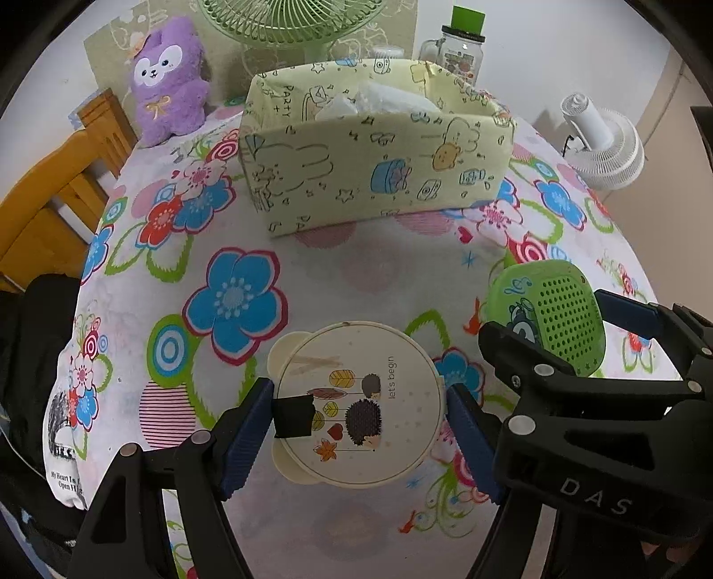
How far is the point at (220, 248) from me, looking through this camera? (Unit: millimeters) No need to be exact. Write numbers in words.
two hundred seven millimetres
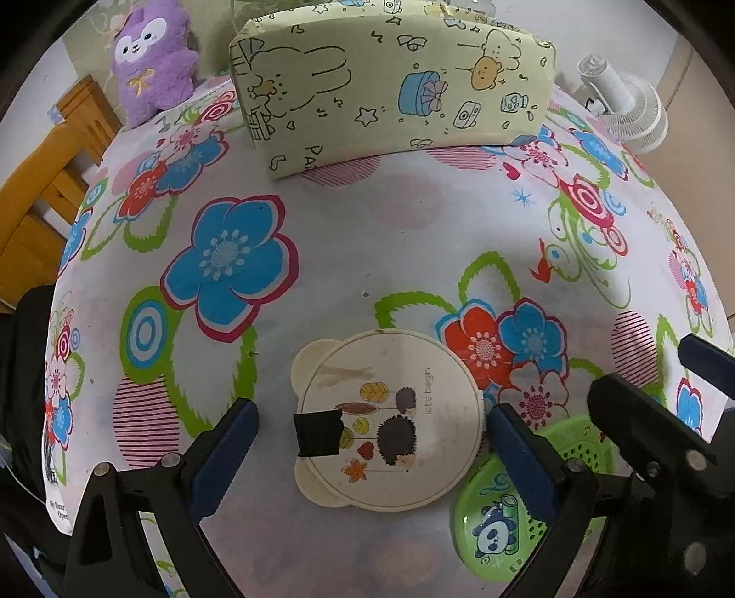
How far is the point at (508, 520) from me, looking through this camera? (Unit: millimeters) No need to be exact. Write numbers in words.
eighty-seven millimetres
